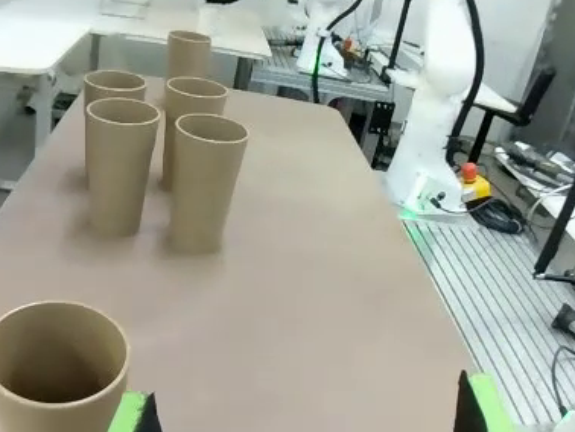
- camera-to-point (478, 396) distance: 11 centimetres
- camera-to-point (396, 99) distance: 242 centimetres
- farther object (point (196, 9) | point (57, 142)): Point (196, 9)
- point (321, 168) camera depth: 102 centimetres
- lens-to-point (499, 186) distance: 144 centimetres
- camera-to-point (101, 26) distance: 202 centimetres
